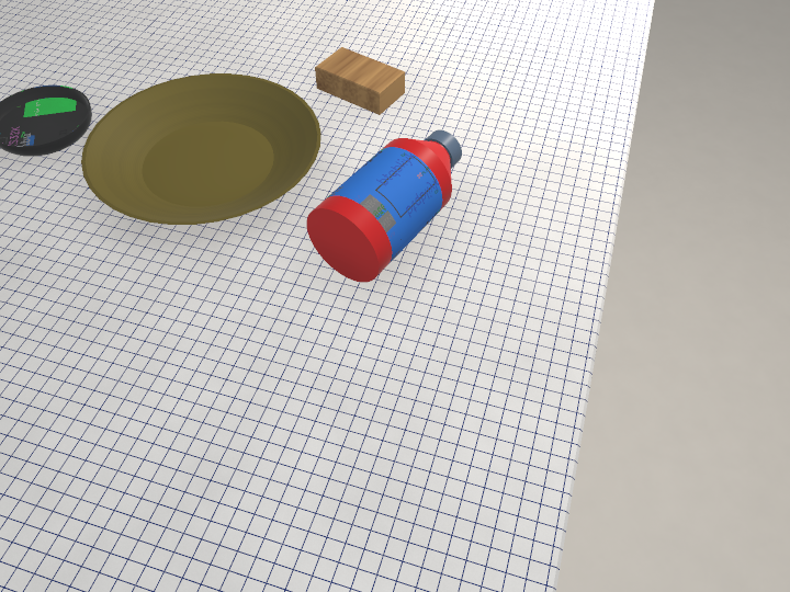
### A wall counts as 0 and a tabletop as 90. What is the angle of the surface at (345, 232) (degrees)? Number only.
0

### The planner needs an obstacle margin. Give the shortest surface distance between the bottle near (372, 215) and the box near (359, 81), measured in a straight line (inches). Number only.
3

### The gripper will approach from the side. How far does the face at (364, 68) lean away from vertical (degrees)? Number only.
90

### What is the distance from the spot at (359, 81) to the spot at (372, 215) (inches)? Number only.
8

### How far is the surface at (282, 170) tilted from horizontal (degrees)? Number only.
27

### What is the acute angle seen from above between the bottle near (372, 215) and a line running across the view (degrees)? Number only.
54

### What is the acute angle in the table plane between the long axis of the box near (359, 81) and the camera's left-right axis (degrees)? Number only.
34

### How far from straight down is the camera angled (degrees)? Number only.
39

